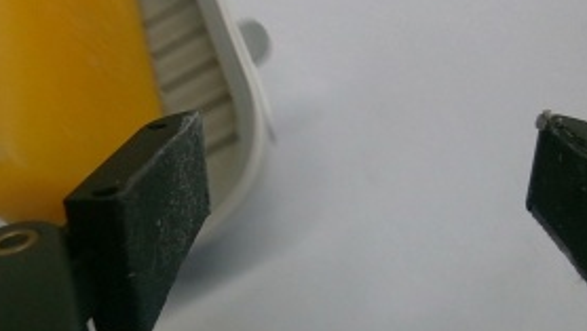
Estimate the distance between the camera and the sponge @ (7, 70). Round it. Say it as you would aloud.
five inches
In this picture, how far from the camera is point (288, 241)? Round it. Say it as you would aloud.
eight inches
How far into the scene is point (336, 291), counting from the camera? Round it. Say it as you would aloud.
eight inches
Need depth of point (450, 298) from the camera. Round it. Say it as you would aloud.
eight inches
is point (5, 329) behind point (226, 45) depth-wise
Return a boolean.
false
what is distance of point (205, 100) to the camera
Round it. Say it as you would aloud.
seven inches
